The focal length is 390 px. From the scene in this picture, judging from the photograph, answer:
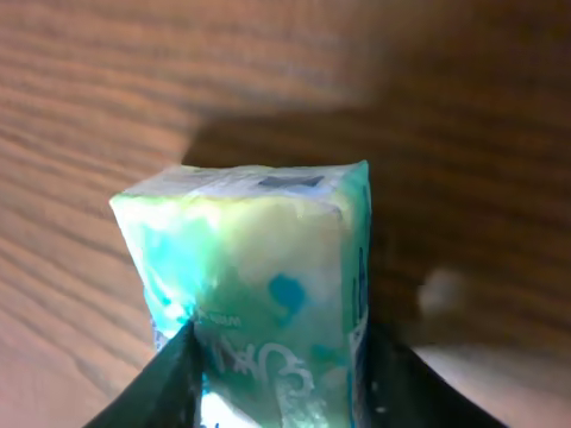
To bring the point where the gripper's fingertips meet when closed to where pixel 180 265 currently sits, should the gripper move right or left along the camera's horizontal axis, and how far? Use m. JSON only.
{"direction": "left", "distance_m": 0.018}

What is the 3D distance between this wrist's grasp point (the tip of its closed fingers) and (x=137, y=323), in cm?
5.7

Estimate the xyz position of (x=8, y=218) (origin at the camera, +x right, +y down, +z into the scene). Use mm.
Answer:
(-100, 2, 135)

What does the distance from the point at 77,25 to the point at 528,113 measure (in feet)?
0.363

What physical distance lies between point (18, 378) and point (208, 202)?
156mm

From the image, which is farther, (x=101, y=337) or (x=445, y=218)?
(x=101, y=337)

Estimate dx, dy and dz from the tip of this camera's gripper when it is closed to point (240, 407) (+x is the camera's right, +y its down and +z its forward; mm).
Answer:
(-6, 8, -10)

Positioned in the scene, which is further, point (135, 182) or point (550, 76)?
point (135, 182)

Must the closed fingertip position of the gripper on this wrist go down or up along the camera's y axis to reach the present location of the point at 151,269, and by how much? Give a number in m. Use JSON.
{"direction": "up", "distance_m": 0.022}

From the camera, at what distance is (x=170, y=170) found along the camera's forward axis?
10.0cm

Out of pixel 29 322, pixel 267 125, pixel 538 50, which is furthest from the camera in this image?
pixel 29 322

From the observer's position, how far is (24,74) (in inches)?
4.45

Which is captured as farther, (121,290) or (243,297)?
(121,290)

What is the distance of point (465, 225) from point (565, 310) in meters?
0.027

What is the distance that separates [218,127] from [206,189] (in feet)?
0.080

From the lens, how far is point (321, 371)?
0.076m

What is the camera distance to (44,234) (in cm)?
13.1

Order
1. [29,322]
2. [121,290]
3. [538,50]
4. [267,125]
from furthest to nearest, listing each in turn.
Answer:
[29,322] → [121,290] → [267,125] → [538,50]

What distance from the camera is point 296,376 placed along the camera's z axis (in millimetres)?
78

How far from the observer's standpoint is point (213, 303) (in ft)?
0.258

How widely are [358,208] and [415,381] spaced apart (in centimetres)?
3.1

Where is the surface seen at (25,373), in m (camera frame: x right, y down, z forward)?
(-0.112, 0.069, 0.161)

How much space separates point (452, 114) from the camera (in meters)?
0.078

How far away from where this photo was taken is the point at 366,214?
0.273ft

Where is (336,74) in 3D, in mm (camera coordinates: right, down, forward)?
(11, -30, 83)

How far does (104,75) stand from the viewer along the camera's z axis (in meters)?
0.103

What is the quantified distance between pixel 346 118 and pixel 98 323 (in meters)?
0.112
